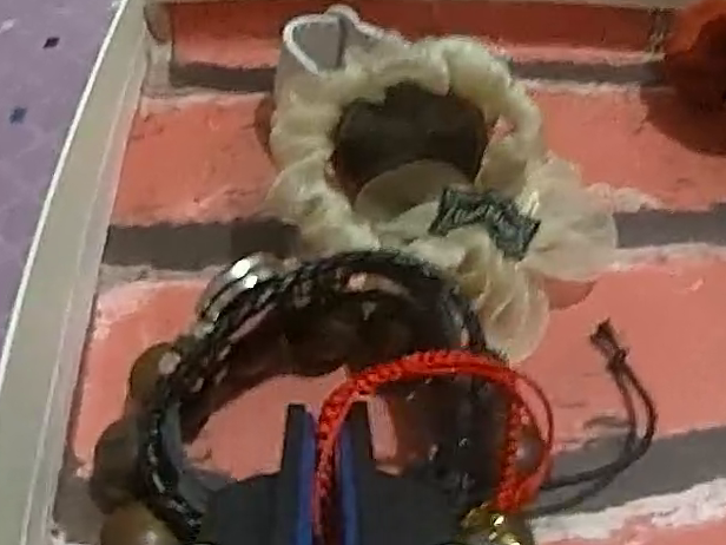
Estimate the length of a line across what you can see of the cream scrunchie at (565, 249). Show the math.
Physical span ≈ 9.8 cm
Opposite edges: (276, 85), (609, 261)
Apparent span = sqrt((609 - 276)^2 + (261 - 85)^2) = 377 px
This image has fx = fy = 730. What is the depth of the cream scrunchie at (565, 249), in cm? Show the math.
Depth = focal length * physical span / apparent span = 730 * 9.8 / 377 = 19.0 cm
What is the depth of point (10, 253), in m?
0.199
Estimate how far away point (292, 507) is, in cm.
8.7
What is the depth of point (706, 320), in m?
0.180
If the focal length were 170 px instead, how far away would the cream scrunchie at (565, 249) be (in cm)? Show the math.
Depth = focal length * physical span / apparent span = 170 * 9.8 / 377 = 4.4 cm
